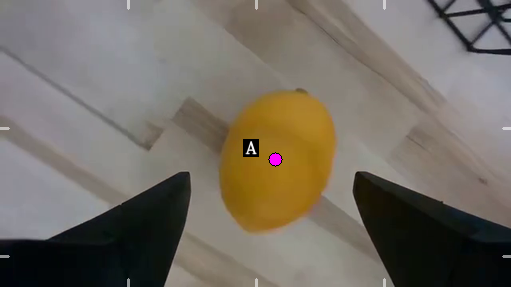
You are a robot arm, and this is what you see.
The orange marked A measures 5.6 cm across.
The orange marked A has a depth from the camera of 11.4 cm.
